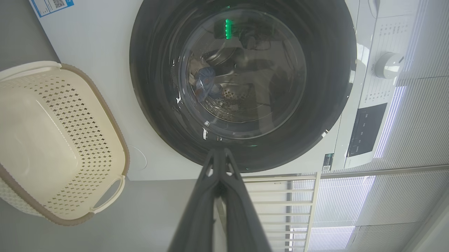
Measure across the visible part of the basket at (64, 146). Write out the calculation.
Physical size ≈ 29.9 cm
Edge pixels: (64, 64), (64, 225)
Size in pixels = 225 − 64 = 161 px
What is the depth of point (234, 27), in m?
0.362
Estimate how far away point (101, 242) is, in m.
0.479
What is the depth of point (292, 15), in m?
0.308
